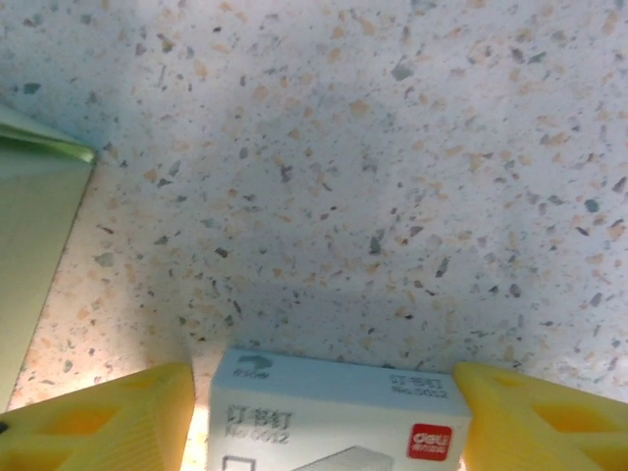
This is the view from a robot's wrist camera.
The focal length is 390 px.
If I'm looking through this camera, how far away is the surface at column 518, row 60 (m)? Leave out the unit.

0.077

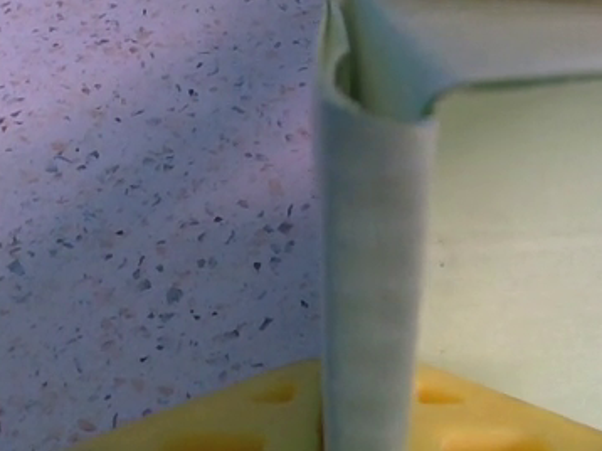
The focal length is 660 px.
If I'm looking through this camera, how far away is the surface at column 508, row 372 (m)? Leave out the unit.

0.090

